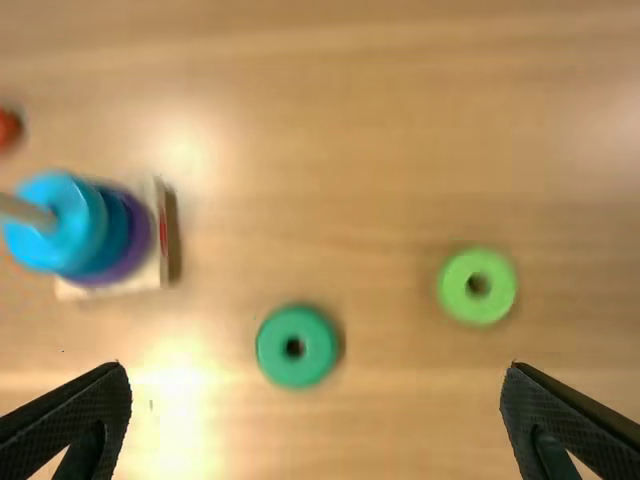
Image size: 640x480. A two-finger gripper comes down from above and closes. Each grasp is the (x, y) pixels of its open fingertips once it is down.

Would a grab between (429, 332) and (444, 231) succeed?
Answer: No

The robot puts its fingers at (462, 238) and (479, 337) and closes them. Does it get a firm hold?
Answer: Yes

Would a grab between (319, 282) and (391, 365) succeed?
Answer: No

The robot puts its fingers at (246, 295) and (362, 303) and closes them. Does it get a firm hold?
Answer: No

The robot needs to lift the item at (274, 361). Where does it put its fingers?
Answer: [[262, 304], [332, 388]]

